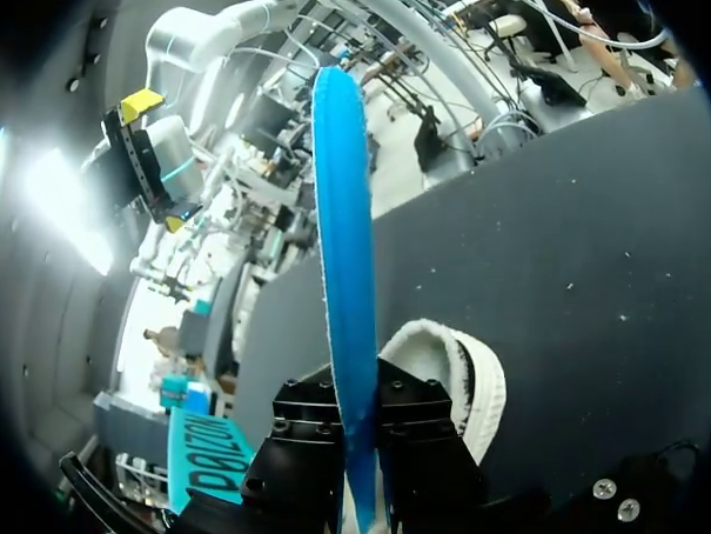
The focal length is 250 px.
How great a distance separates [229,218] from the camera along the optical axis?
10.574 feet

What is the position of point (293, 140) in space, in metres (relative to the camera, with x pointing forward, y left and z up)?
(1.884, 0.534, 1.078)

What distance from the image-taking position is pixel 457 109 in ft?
4.44

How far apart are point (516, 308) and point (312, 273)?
1.040ft

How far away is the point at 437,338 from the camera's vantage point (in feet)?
0.39

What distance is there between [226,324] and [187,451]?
91.8cm

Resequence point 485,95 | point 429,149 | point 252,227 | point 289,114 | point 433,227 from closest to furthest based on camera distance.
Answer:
point 433,227
point 485,95
point 429,149
point 289,114
point 252,227

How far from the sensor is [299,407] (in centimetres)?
7.2

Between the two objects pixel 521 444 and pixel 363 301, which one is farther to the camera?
pixel 521 444

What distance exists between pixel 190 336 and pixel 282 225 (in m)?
1.34

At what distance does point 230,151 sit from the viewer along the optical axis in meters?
1.60

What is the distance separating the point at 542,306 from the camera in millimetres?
116

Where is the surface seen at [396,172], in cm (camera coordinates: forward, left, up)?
(177.5, -30.9, 71.8)

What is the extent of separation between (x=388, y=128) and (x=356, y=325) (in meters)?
2.65

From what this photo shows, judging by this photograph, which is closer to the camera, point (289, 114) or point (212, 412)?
point (212, 412)

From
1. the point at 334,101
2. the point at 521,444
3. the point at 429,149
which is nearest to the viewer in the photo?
the point at 334,101

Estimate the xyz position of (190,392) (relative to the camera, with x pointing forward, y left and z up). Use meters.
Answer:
(1.048, 0.937, -0.700)

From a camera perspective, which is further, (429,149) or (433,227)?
(429,149)

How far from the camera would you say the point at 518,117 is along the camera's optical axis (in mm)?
646

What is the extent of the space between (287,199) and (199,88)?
361.5cm

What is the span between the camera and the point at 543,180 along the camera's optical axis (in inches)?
5.45

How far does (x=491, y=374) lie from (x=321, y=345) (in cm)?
21.9

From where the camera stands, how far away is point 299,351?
328mm
